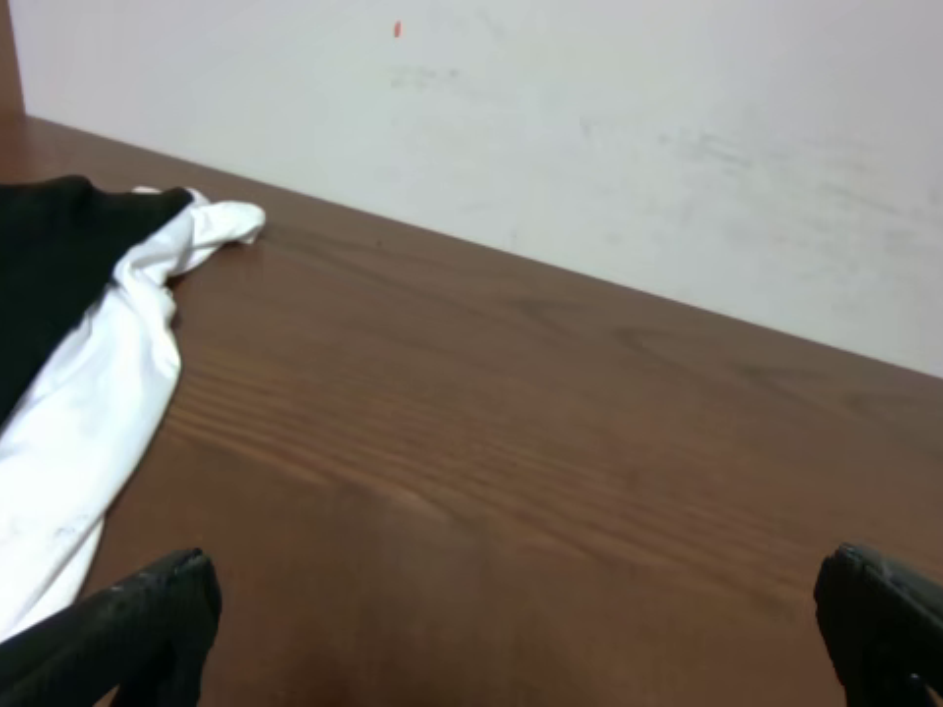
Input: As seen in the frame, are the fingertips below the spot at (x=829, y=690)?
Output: No.
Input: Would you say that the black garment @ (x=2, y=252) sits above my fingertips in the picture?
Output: Yes.
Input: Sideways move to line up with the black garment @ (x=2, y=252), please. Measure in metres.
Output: I'd say 0.312 m left.
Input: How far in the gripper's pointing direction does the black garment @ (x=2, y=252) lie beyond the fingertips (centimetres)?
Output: Estimated 29.7 cm.
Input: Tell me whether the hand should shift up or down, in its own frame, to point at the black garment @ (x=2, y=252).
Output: It's down in the gripper's frame.
